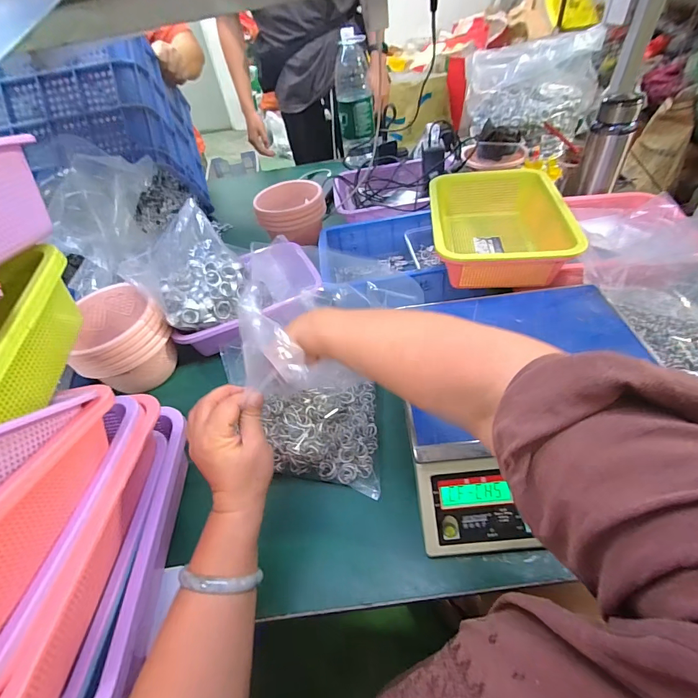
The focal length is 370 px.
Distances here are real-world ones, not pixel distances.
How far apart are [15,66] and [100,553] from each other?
2.798 feet

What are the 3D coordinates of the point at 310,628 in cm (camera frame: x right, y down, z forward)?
(-9.6, 70.2, 92.5)

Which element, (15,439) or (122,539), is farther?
(122,539)

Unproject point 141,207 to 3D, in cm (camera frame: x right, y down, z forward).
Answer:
(-49.6, -33.9, 87.8)

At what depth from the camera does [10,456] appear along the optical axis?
0.803ft

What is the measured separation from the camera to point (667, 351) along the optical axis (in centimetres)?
46.1

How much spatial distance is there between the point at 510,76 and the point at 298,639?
1437 mm

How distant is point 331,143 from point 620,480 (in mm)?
1331

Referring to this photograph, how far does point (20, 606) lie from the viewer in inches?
9.40

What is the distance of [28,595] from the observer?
24.4cm

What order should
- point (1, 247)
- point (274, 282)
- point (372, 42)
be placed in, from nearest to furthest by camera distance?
point (1, 247), point (274, 282), point (372, 42)

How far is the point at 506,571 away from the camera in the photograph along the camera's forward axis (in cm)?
37.2

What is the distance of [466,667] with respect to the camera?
0.225 meters

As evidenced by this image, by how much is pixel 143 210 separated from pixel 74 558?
32.75 inches

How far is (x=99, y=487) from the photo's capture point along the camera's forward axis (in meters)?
0.309

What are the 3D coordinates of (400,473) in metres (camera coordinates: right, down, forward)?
(0.065, 0.157, 0.462)

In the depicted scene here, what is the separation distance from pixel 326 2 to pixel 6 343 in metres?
1.237

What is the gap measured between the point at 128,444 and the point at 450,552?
0.337m

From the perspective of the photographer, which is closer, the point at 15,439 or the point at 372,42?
the point at 15,439

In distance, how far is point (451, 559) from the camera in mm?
384

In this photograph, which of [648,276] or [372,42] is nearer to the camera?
[648,276]

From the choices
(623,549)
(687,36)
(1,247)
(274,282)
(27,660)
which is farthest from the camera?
(687,36)

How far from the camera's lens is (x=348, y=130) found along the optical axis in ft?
3.413
